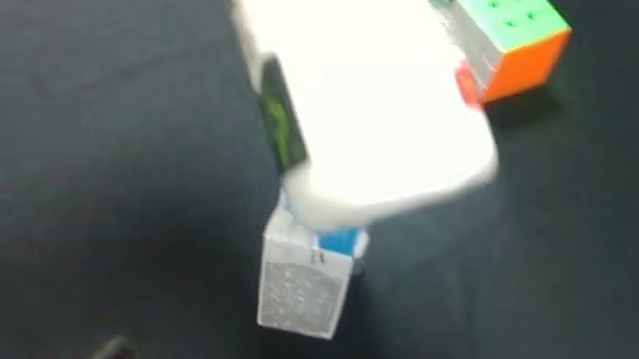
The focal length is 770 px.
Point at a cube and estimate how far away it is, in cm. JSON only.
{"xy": [511, 37], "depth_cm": 47.8}
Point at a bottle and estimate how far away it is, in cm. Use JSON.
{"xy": [343, 52], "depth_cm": 18.0}
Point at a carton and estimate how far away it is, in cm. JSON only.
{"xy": [306, 286], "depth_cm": 35.7}
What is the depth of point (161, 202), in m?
0.44
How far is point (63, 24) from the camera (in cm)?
48.8
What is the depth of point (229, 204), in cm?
44.3
